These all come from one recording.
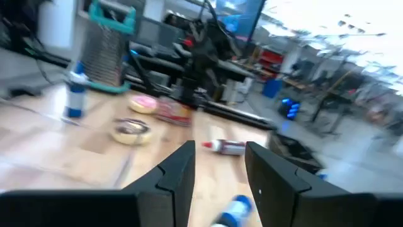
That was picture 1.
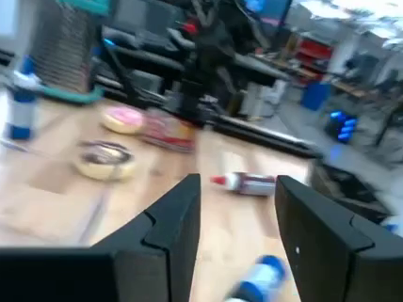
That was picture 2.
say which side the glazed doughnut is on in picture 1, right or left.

Left

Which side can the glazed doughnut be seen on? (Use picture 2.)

Left

